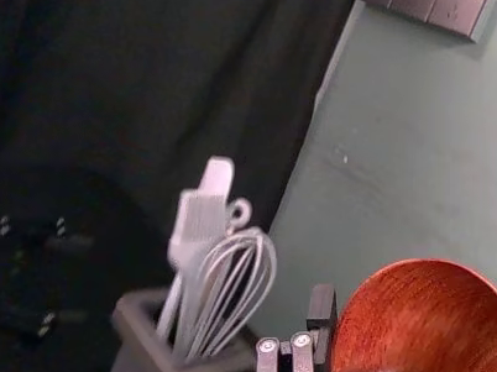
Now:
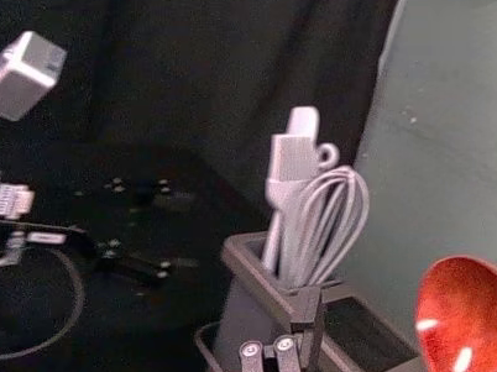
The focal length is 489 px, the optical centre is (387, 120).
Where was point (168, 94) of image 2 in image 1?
[85, 115]
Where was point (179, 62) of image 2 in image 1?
[101, 82]
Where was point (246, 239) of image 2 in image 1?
[143, 297]
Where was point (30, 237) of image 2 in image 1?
out of view
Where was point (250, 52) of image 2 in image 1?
[180, 77]
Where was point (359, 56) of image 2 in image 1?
[295, 90]
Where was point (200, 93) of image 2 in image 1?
[122, 116]
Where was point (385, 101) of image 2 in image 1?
[318, 138]
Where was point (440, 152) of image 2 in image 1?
[369, 194]
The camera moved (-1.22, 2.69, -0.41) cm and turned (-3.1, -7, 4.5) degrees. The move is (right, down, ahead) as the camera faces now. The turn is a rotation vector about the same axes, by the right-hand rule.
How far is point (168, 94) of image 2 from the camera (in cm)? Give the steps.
Same point in image 1: (85, 115)
Lens distortion: small
Corrected for the turn = (85, 115) rotated by (3.1, 7, -4.5) degrees = (161, 110)
Disparity in y = 110 − 94 = 16 px
Pixels from centre = 110 − 120 = -10 px
Depth = (focal length × move down − pixels from centre × move ahead) ÷ disparity = (489 × 2.69 − (-10) × (-0.41)) ÷ 16 = (1315.41 − 4.1) ÷ 16 = 1311.31 ÷ 16 = 82.0 cm
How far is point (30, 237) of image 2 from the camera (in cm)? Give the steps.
Same point in image 1: out of view, so can't triangulate
Depth ≈ 36.7 cm
